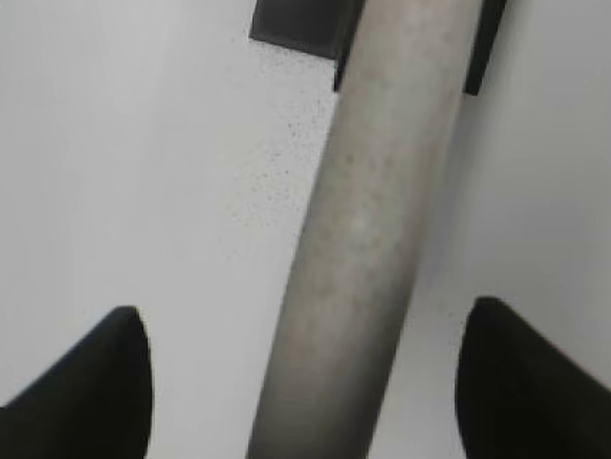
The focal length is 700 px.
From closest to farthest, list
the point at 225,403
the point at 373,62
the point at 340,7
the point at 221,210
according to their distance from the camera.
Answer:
the point at 373,62
the point at 340,7
the point at 221,210
the point at 225,403

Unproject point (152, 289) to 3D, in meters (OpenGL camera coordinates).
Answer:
(-0.057, -0.022, -0.264)

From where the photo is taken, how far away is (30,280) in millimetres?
265

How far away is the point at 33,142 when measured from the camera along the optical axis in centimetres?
25.0

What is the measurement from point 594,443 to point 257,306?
0.194m

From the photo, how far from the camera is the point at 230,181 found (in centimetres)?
25.1

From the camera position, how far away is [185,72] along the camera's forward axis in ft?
0.790

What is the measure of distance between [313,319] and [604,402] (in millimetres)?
40

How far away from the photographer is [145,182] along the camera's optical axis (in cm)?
25.3

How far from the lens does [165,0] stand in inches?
9.24

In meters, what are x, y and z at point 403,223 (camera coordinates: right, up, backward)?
(0.014, 0.001, -0.103)

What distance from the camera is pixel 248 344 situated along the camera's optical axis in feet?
0.882

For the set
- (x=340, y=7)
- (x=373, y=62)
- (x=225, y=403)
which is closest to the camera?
(x=373, y=62)

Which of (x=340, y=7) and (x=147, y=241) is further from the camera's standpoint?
(x=147, y=241)

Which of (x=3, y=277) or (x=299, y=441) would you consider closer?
(x=299, y=441)

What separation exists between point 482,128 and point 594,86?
0.128ft

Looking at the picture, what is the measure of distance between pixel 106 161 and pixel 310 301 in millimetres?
167

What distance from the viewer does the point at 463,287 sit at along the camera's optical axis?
259 mm

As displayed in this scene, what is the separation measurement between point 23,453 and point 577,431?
61 mm

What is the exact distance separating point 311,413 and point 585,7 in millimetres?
184

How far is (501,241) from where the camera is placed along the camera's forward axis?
0.830ft

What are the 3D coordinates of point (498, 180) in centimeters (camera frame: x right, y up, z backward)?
(6.8, 1.7, -24.7)

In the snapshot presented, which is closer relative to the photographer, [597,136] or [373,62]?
[373,62]
